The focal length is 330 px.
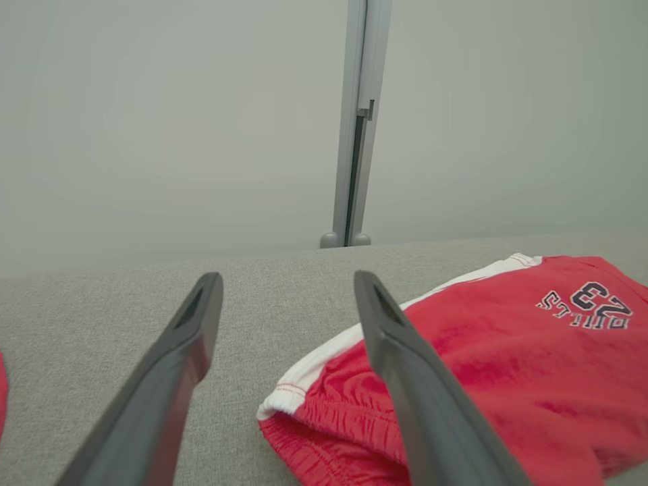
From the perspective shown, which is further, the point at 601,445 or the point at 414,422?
the point at 601,445

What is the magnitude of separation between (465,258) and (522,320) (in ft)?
0.494

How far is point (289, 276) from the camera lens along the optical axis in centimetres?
33.1

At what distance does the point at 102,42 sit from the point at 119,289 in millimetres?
427

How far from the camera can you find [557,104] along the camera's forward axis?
0.678m

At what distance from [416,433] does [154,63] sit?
0.625 metres

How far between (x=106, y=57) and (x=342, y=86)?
38.6 centimetres

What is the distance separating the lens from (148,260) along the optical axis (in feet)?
2.164

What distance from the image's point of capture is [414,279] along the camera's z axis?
0.329 meters

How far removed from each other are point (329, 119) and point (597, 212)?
68.8 centimetres

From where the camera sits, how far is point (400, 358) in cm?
7.5

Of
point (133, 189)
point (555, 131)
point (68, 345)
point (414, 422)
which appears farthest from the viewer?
point (555, 131)

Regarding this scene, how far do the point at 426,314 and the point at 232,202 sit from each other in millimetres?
505

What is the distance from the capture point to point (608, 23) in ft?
2.045

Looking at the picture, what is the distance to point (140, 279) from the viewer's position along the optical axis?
320 millimetres

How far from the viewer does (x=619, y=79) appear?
0.677 metres

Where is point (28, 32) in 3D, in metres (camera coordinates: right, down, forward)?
(-0.442, -0.320, 0.454)

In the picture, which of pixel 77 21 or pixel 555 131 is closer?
pixel 77 21

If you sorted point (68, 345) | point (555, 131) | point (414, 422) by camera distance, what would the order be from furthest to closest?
point (555, 131) → point (68, 345) → point (414, 422)

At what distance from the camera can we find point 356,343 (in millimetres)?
194

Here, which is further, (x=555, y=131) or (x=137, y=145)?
(x=555, y=131)

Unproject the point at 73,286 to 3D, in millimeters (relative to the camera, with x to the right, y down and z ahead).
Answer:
(-252, 44, 309)

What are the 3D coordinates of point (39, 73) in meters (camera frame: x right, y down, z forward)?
(-0.446, -0.269, 0.480)
